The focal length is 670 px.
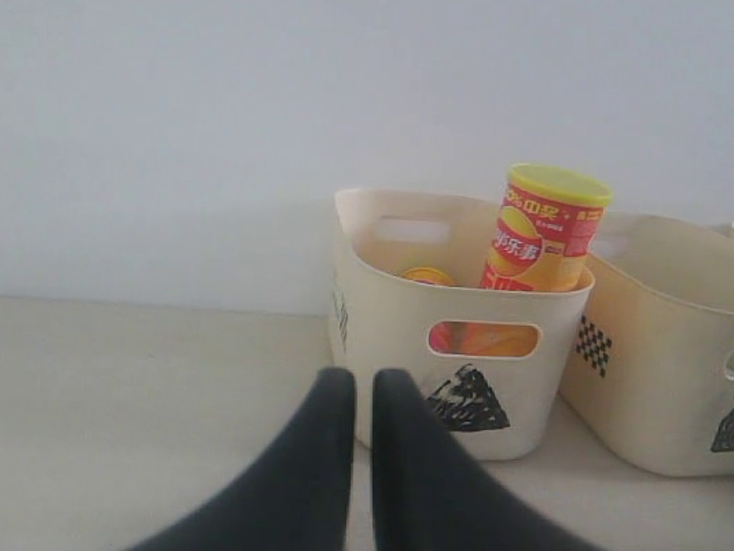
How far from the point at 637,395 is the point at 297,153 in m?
0.356

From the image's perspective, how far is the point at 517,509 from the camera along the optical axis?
74mm

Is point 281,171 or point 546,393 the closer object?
point 546,393

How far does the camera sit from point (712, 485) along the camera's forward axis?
1.655ft

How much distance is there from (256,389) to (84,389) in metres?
0.130

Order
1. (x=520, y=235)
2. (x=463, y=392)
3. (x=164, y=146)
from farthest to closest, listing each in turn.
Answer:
(x=164, y=146) → (x=463, y=392) → (x=520, y=235)

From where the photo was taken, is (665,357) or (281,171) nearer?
(665,357)

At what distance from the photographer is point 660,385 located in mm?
483

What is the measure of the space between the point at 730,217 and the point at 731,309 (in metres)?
0.166

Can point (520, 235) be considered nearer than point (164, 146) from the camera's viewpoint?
Yes

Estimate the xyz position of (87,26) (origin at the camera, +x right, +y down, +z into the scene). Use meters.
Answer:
(-0.232, -0.207, 0.565)

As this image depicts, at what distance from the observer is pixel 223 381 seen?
1.845 ft

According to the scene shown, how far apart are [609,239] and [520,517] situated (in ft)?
2.239

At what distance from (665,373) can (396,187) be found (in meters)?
0.298

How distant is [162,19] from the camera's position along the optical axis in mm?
569

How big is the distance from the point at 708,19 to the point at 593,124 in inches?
5.33

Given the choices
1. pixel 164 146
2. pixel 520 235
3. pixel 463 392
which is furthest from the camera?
pixel 164 146

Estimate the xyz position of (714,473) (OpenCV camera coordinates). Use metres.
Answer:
(0.260, 0.148, 0.514)

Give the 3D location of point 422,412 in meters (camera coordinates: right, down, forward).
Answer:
(0.008, 0.021, 0.103)

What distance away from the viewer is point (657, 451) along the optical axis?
503mm

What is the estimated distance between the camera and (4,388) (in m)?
0.521

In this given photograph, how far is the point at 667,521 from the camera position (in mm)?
458

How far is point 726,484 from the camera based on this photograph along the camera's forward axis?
508mm
